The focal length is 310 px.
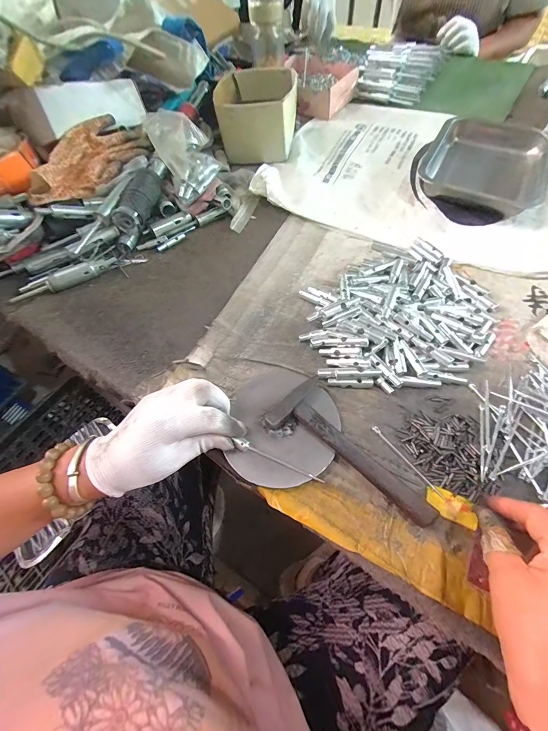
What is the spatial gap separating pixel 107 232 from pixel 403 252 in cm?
45.2

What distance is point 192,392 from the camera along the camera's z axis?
291 mm

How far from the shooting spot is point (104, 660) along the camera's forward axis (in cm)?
23.0

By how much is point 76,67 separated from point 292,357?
51.0 cm

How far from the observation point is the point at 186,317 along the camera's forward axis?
420 mm

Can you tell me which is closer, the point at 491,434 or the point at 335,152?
the point at 491,434

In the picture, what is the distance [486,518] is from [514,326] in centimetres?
25.5

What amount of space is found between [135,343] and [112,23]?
1.722ft

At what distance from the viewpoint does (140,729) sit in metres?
0.201

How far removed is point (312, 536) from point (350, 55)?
52.51 inches

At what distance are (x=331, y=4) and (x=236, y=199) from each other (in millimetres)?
665

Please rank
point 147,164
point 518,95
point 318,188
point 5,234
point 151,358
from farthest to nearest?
1. point 518,95
2. point 318,188
3. point 147,164
4. point 5,234
5. point 151,358

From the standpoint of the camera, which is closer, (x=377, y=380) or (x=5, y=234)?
(x=377, y=380)

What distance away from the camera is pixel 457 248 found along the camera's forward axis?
0.476m

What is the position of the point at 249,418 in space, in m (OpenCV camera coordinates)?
(-0.026, 0.057, 0.328)

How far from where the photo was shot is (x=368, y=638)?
0.349 meters

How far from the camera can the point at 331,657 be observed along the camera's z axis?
0.353 metres

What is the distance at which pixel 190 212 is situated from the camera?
1.693 feet

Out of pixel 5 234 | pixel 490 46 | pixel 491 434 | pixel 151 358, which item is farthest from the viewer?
pixel 490 46

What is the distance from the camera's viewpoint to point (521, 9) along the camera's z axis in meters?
0.858

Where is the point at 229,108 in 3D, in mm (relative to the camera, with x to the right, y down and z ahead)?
(-75, -437, 518)

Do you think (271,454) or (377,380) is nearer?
(271,454)

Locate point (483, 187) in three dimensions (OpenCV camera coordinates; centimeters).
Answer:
(35.8, -30.4, 52.1)
